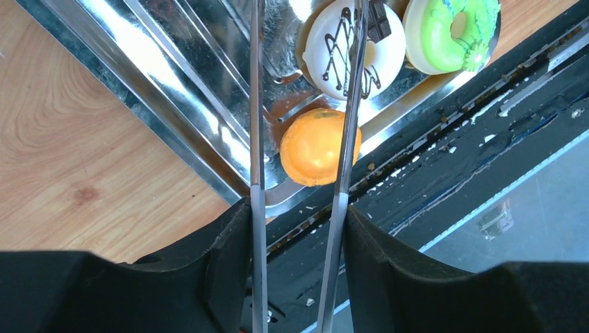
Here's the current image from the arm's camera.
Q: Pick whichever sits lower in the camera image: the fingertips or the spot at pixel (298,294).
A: the spot at pixel (298,294)
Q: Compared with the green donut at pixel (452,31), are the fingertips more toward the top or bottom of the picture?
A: bottom
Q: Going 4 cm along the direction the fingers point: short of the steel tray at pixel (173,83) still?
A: yes
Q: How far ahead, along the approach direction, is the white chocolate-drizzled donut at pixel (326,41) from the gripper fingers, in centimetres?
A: roughly 9.6 cm
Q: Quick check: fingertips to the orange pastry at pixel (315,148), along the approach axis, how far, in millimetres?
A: roughly 67 mm
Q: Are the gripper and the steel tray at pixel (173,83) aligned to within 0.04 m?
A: no
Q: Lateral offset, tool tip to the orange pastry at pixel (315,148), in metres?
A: 0.011 m to the right
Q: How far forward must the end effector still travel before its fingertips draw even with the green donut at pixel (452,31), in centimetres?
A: roughly 12.9 cm
